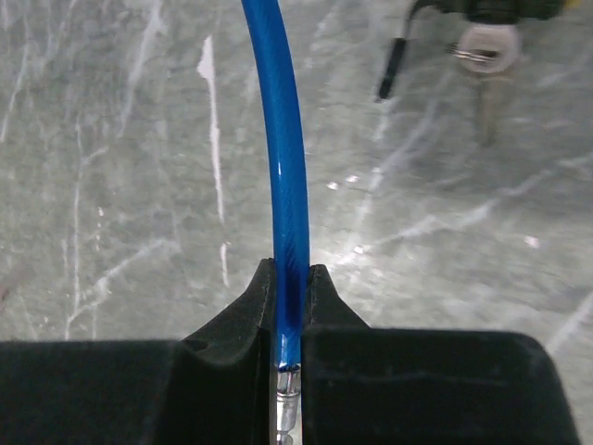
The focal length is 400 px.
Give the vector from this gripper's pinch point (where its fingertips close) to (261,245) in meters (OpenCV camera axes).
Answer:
(-0.021, -0.005, 0.082)

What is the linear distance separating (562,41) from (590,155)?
45 mm

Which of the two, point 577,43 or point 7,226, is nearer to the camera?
point 577,43

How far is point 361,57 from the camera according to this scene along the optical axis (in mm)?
176

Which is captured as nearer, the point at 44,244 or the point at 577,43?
the point at 577,43

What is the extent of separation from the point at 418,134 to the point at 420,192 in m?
0.026

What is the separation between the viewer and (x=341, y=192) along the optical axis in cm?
20.0

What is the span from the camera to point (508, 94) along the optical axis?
0.510ft

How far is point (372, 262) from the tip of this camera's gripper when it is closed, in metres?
0.067

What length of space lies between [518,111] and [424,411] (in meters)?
0.161

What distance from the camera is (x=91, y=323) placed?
13.00 inches

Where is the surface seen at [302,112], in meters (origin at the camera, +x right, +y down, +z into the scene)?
(0.003, -0.054, 0.197)

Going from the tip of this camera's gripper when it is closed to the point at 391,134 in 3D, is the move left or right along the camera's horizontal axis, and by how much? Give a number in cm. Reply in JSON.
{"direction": "right", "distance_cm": 4.2}

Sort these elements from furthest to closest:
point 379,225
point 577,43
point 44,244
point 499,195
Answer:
point 44,244, point 379,225, point 499,195, point 577,43

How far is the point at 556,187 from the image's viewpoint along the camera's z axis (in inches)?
6.23

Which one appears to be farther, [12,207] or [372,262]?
[12,207]

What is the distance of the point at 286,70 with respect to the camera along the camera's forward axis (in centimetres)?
11.6

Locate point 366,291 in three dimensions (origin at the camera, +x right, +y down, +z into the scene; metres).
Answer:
(0.037, 0.036, 0.212)

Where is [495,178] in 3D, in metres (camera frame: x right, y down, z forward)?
(0.085, -0.019, 0.167)

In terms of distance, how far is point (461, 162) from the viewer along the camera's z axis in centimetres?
17.1

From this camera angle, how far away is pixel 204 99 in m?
0.219

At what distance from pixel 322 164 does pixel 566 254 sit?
11.6cm

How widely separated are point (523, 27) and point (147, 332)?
0.295 metres

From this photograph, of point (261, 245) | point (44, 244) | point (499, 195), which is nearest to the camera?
point (499, 195)

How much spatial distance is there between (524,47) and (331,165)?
0.094m

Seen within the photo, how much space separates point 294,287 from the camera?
0.376ft

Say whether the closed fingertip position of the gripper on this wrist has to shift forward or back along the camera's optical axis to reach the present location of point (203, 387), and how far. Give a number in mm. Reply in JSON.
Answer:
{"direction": "back", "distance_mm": 109}
